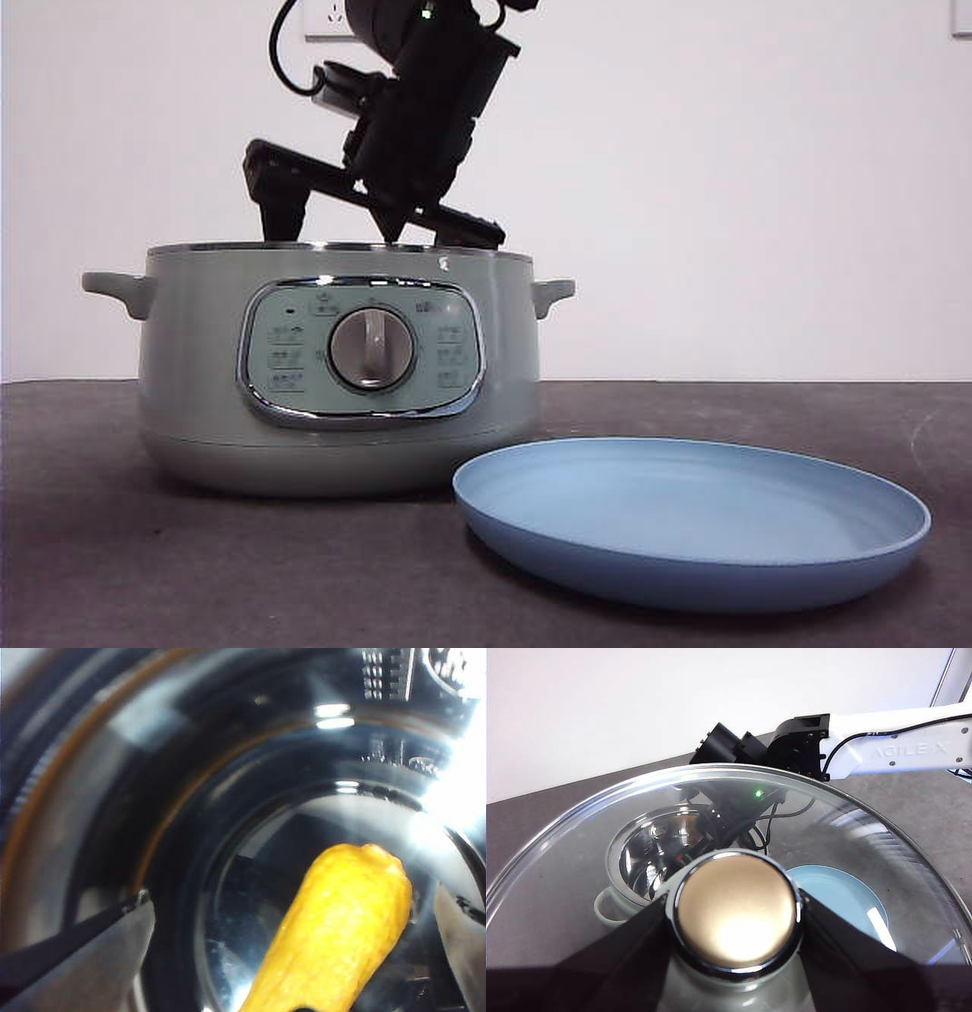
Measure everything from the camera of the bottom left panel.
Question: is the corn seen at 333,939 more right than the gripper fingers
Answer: Yes

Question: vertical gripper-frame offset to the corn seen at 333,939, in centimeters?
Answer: Down: 1.5 cm

